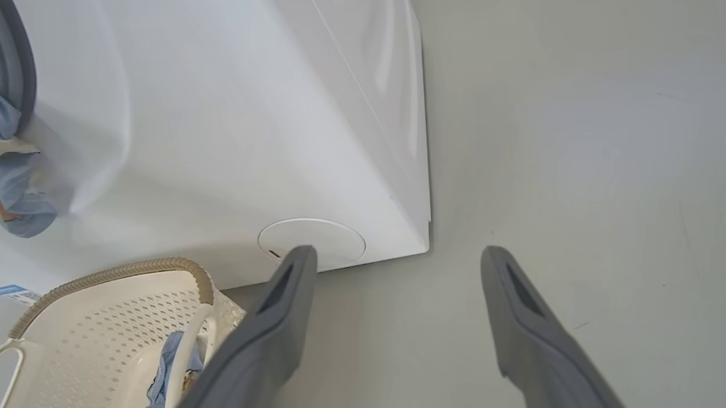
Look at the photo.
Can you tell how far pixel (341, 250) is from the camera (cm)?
It's about 44.9 cm away.

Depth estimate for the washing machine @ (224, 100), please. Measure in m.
Estimated at 0.268 m.

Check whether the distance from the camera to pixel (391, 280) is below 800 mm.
yes

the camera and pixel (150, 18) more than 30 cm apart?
no

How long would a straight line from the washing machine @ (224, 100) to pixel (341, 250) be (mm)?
226 mm

